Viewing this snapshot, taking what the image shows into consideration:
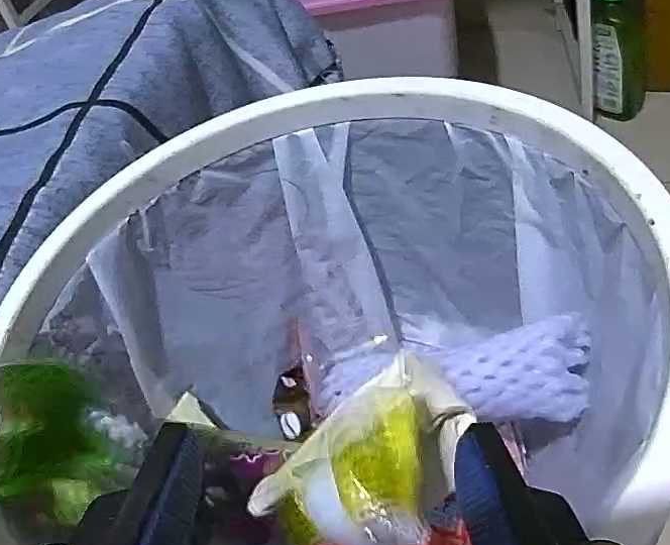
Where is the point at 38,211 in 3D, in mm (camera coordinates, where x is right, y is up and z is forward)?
(-136, 29, 263)

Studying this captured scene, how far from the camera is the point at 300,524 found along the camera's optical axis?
0.180 metres

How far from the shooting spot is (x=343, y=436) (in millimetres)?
188

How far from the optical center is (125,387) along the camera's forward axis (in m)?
0.259

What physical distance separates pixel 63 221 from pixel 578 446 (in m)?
0.222

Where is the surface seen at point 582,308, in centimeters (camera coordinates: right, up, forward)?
(9.3, -1.3, 22.1)

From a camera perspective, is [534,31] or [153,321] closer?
[153,321]

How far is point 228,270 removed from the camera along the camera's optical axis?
0.969 ft

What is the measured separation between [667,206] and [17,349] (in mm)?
228

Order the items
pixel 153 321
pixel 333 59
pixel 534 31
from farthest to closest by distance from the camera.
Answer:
pixel 534 31 → pixel 333 59 → pixel 153 321

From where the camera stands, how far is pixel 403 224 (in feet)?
0.963

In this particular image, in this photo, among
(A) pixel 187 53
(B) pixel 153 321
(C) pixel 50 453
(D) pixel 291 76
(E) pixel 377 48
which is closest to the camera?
(C) pixel 50 453

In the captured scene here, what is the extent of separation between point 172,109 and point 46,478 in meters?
0.252

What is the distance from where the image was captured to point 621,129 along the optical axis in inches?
38.56

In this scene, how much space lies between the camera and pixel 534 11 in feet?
4.151

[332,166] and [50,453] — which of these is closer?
[50,453]

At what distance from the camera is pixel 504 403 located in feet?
0.672

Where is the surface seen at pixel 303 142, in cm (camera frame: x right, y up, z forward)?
(-1.4, 5.8, 27.6)

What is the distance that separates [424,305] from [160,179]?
14.8 cm

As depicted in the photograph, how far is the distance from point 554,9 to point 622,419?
50.97 inches

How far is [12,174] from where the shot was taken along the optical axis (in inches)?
11.48

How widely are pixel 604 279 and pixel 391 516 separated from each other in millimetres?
109

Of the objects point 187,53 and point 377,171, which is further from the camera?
point 187,53
